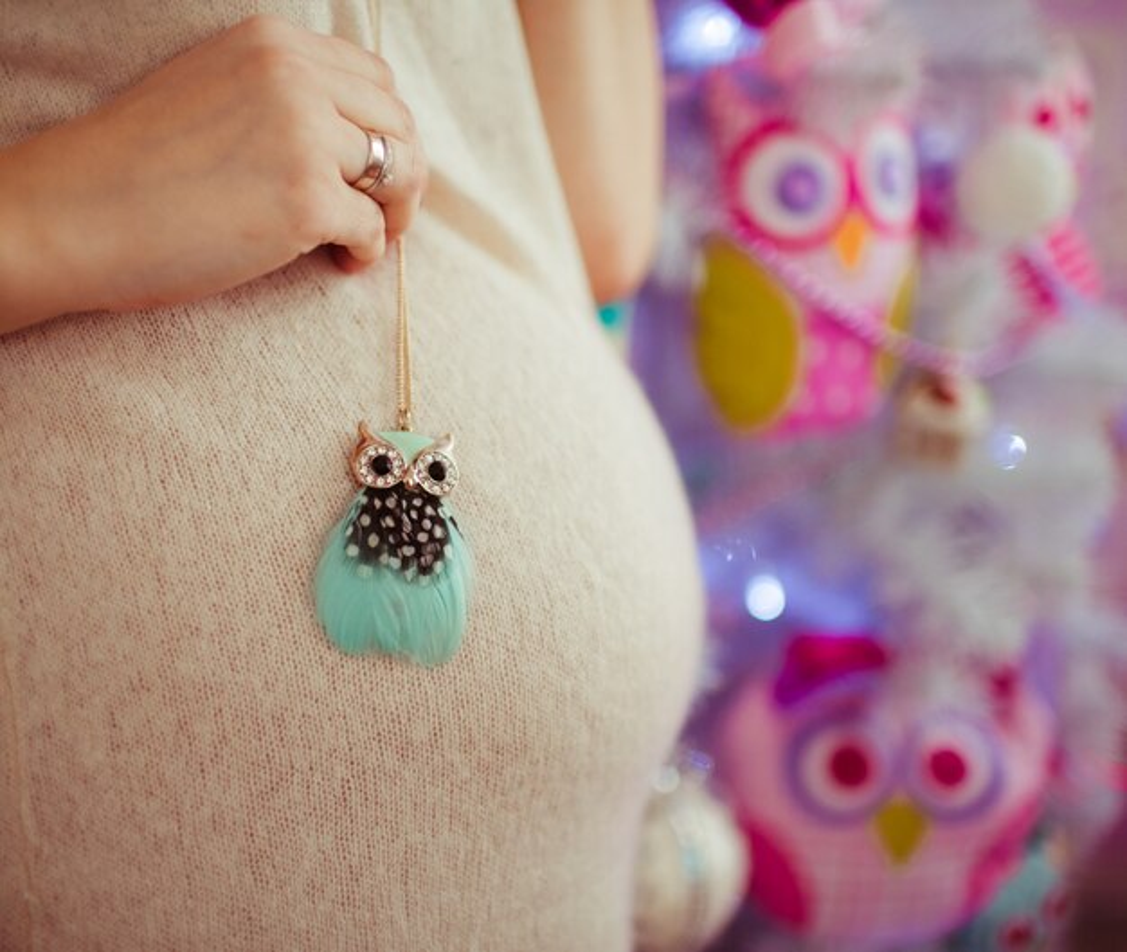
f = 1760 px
**What's the depth of the owl pendant necklace in this frame (millimetres)? Leave out the unit.**
556

**What's the end-to-end length of the pink owl ornament at <807, 243> (millimetres)? Leave out the unit.**
188

**What does the white pompom at <1016, 186> measure across (millimetres)? Leave out the unit.**
60

**Give the depth of the white pompom at <1016, 186> relative to the camera. [millimetres] Leave out the unit.**
866

**Does the width of the owl pendant necklace exceed 60 millimetres? Write 1 for yes and 0 for no.**
0

**Check whether the width of the pink owl ornament at <807, 243> is under 70 millimetres. Write 1 for yes and 0 for no.**
0

**In this picture, how far from the camera is the pink owl ornament at <807, 243> (millimetres)? Leave out the unit.**
851

